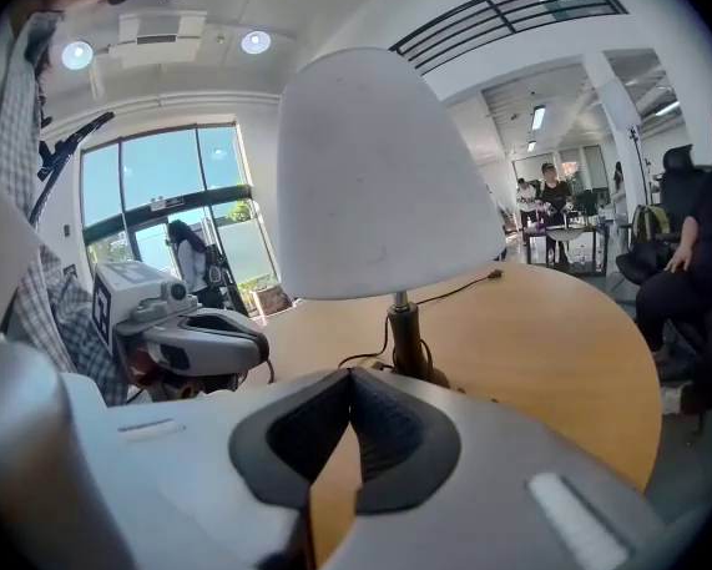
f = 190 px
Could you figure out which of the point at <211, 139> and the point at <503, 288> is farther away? The point at <211, 139>
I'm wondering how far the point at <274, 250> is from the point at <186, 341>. Approx. 3899 millimeters
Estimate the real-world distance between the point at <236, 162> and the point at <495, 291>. Approx. 4723 millimeters
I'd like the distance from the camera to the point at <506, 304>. Approx. 363 millimeters
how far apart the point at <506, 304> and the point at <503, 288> Approx. 94 millimeters
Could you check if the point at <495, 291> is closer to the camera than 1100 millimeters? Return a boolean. True
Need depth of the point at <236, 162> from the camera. Approx. 3120 millimeters
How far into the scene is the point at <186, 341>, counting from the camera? Approx. 109 millimeters
